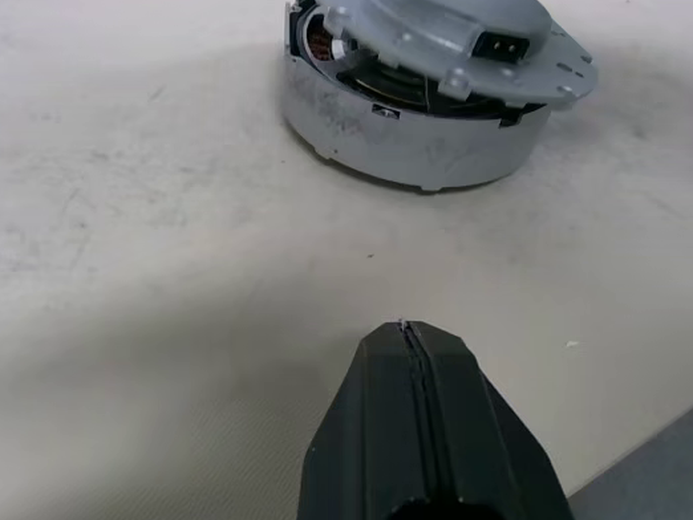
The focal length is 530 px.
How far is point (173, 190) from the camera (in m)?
0.146
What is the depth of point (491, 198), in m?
0.165
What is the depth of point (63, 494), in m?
0.094
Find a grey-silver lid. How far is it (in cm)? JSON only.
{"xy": [446, 29], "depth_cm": 14.0}
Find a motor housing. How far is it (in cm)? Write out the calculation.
Pixel: (413, 142)
Opposite edges: (282, 83), (595, 83)
Apparent size = 595 - 282 = 313 px
True size ≈ 9.4 cm
Depth = focal length × true size / apparent size = 530 × 9.4 / 313 = 15.9 cm
